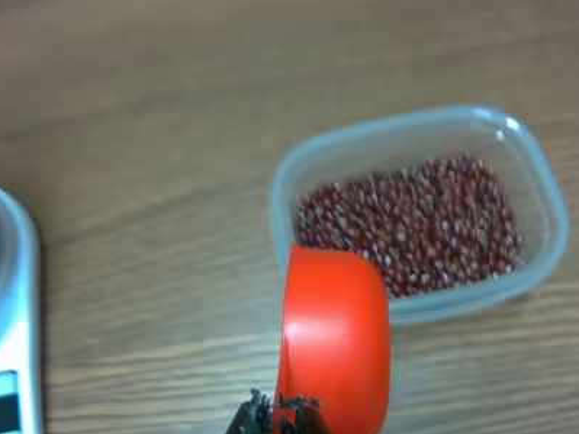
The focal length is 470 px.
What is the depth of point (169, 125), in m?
0.388
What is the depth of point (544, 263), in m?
0.246
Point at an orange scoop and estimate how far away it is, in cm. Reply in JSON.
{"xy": [335, 304], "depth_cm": 12.3}
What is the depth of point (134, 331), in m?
0.331
